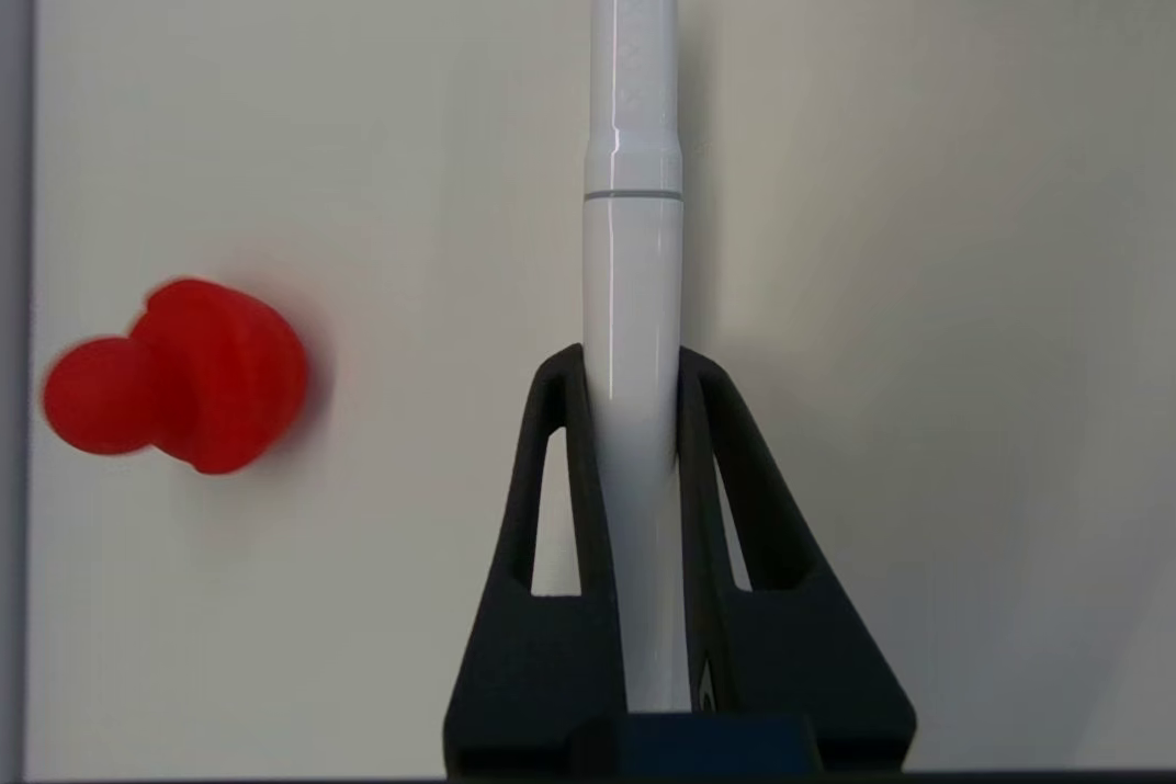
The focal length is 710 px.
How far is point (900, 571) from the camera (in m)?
0.143
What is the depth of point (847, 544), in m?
0.145
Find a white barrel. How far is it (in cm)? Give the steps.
Pixel: (633, 330)
Edge pixels: (585, 356), (678, 355)
Size in pixels = √((678 − 585)² + (356 − 355)²) = 93 px
Real size ≈ 1.6 cm
Distance = focal length × real size / size in pixels = 710 × 1.6 / 93 = 12.2 cm
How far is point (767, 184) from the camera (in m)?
0.139
